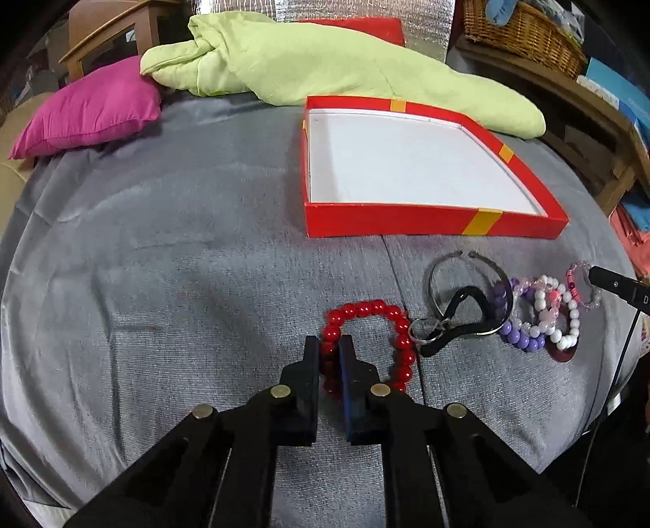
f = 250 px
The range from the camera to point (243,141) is 27 cm.
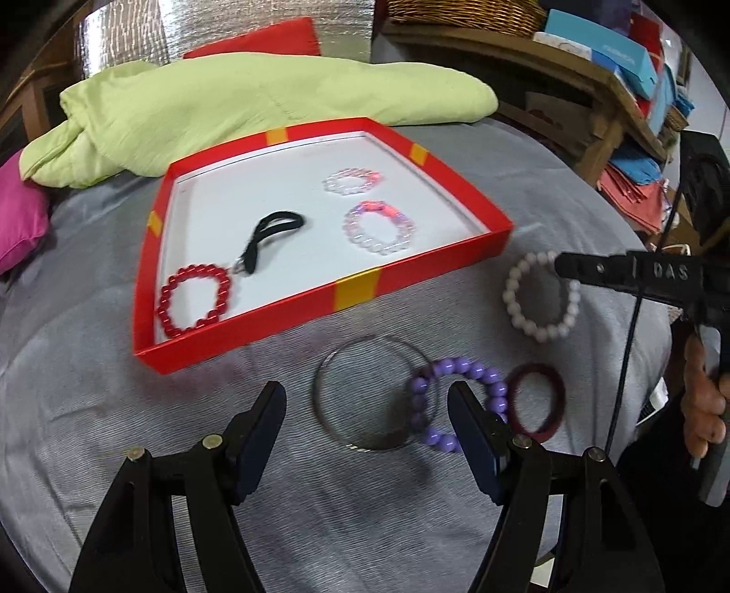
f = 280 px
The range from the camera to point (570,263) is 15 cm.
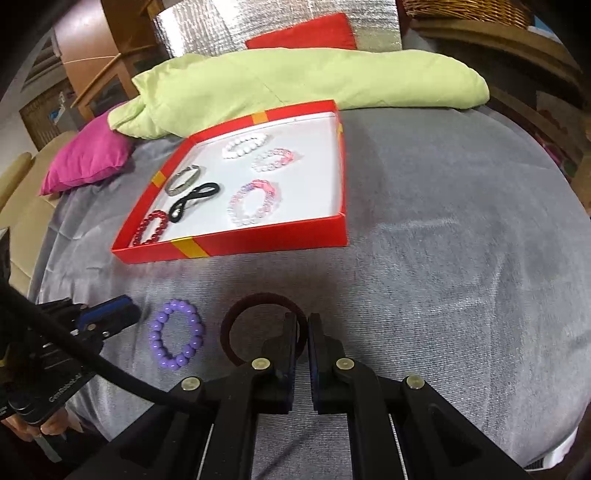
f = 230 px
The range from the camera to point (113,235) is 28 cm.
